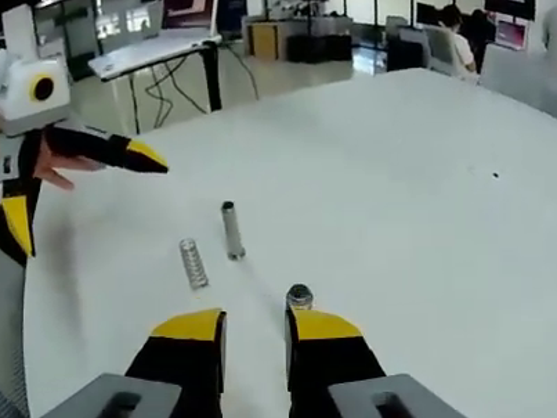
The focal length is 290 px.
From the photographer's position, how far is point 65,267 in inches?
9.55

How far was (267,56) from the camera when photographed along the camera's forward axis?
4578 mm

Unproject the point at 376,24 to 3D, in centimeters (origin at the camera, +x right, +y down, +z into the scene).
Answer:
(191.6, -331.4, 440.0)

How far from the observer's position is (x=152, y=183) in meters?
0.367

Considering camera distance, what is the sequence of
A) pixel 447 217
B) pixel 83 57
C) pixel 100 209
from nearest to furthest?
pixel 447 217 → pixel 100 209 → pixel 83 57

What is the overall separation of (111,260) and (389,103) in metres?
0.601

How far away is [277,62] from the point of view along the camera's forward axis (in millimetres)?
4542

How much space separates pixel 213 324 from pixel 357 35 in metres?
5.836

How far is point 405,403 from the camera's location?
5.1 centimetres

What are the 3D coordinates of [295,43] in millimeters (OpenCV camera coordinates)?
(348, -2814, 4457)

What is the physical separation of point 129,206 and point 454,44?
96.00 inches

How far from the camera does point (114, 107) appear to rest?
289.9 centimetres

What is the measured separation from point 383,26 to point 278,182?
547.8 centimetres

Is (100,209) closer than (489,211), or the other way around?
(489,211)

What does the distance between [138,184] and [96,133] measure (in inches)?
5.20

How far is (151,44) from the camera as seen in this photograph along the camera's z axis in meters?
0.586

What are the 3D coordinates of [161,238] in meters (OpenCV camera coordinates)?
(-0.119, 0.032, 0.282)

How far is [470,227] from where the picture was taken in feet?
0.884

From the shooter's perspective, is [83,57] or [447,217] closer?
[447,217]

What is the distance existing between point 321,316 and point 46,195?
1.492 feet

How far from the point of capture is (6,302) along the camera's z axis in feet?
0.613

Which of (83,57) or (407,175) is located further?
(83,57)

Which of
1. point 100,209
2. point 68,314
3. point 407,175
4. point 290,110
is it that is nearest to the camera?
point 68,314
